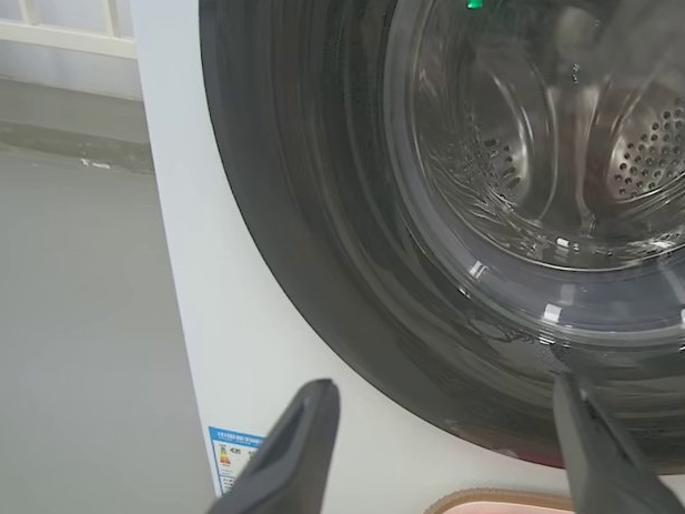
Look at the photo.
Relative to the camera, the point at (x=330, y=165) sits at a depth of 35.6 cm.
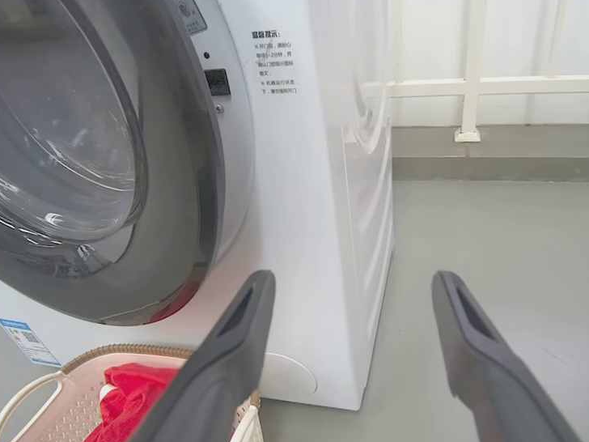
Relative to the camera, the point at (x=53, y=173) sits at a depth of 53.6 cm.
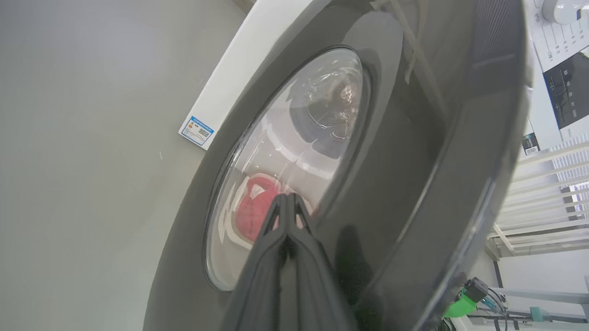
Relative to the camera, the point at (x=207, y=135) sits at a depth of 60.5 cm.
